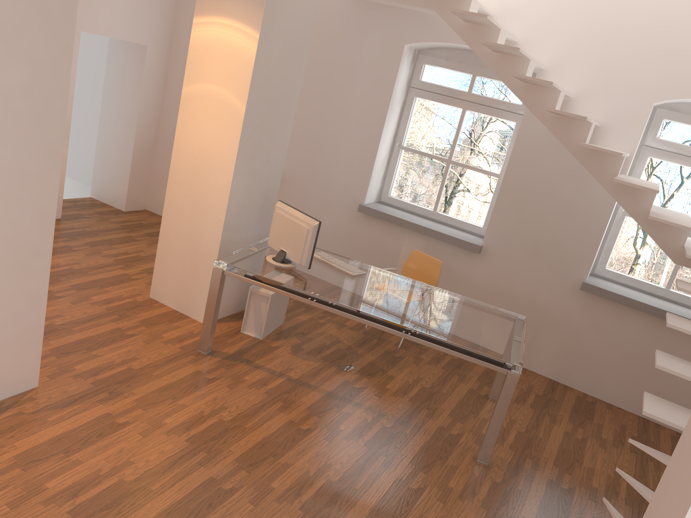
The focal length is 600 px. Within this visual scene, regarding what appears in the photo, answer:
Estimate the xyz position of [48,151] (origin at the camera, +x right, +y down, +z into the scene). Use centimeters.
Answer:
(-157, -57, 315)

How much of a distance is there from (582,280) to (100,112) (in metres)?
5.82

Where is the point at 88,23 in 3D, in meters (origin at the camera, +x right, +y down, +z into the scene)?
(-2.61, -2.39, 6.07)

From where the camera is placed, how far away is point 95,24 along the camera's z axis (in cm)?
615

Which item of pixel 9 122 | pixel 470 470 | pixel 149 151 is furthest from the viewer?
pixel 149 151

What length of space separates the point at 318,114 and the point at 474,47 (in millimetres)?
2008

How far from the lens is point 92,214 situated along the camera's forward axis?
699 cm

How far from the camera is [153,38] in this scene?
686 centimetres

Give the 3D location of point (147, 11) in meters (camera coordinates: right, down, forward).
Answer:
(-2.20, -2.76, 6.66)

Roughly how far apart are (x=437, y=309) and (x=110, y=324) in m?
2.50

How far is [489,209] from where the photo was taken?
236 inches

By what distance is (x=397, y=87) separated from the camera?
6.00 meters

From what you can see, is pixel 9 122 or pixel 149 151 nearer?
pixel 9 122

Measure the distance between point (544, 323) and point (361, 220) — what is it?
82.6 inches

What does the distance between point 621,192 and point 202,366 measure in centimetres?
338

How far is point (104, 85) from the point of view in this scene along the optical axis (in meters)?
7.23

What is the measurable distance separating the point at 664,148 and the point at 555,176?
3.10 ft

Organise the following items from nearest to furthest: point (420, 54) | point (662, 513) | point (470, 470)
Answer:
point (662, 513) < point (470, 470) < point (420, 54)

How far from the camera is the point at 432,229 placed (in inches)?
232

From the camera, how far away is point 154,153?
7484 millimetres

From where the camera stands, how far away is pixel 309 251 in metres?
4.43

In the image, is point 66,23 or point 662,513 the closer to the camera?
point 662,513

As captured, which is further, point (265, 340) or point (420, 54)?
point (420, 54)
